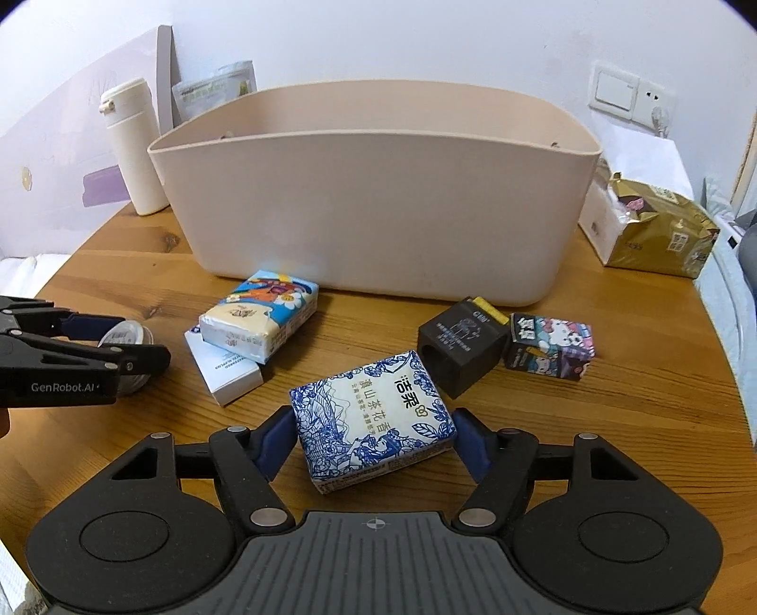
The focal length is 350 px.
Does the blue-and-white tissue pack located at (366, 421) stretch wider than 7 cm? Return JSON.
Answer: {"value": false}
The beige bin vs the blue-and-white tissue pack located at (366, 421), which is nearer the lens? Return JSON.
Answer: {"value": "blue-and-white tissue pack"}
